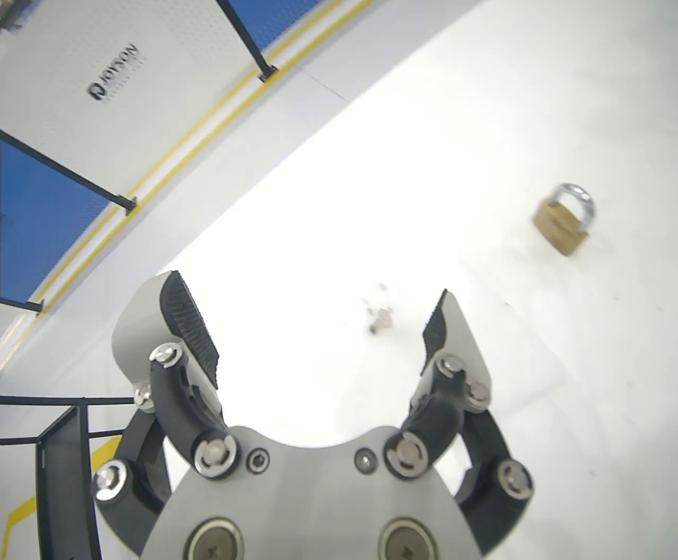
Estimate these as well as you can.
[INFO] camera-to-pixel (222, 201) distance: 149.9cm
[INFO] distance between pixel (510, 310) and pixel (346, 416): 17.6cm
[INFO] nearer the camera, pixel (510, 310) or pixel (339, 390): pixel (510, 310)
